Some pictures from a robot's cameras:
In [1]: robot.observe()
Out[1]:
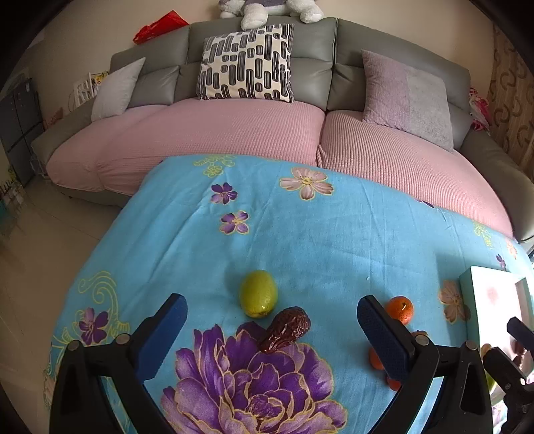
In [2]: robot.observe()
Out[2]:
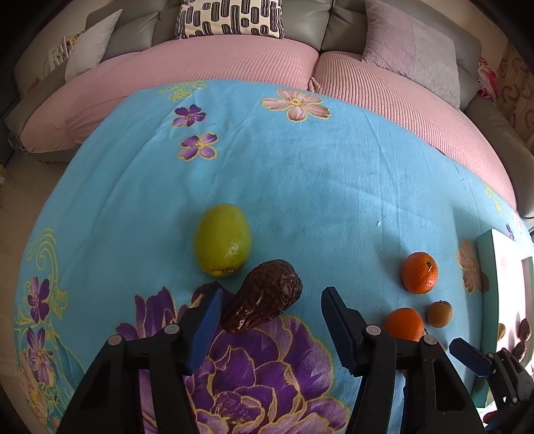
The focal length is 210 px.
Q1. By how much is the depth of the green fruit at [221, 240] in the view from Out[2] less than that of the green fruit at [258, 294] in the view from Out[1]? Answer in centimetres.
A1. 6.8 centimetres.

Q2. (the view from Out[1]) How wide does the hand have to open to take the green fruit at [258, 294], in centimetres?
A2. About 3.8 centimetres.

